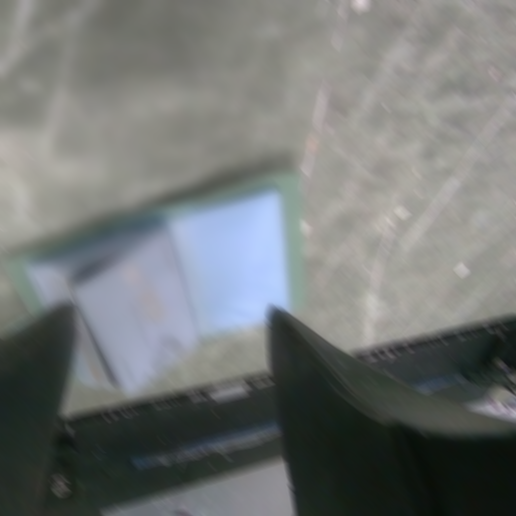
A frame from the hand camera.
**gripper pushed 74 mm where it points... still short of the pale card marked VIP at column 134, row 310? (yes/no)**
no

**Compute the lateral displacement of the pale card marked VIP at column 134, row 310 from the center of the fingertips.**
24 mm left

